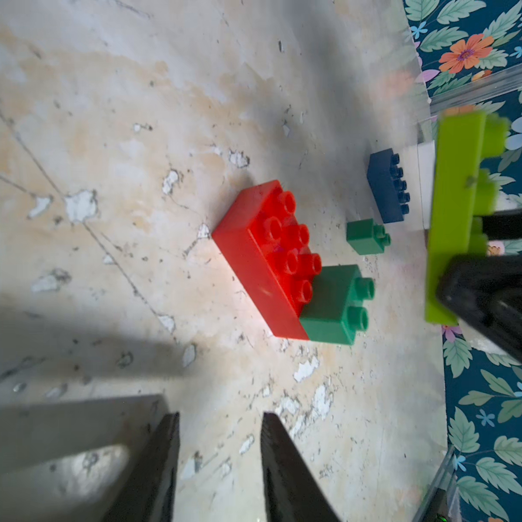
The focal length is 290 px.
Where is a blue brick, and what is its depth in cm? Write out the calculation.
Location: (383, 187)
Endpoints: (379, 151), (397, 222)
Size in the image = sqrt((397 - 379)**2 + (222 - 151)**2) = 73 px
Real size ~ 7.2 cm
Distance = focal length * real size / size in the image = 290 * 7.2 / 73 = 28.6 cm
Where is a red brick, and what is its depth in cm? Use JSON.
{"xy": [262, 257], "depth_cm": 11.1}
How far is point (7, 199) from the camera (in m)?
0.070
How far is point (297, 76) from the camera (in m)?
0.186
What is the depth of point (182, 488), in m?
0.100
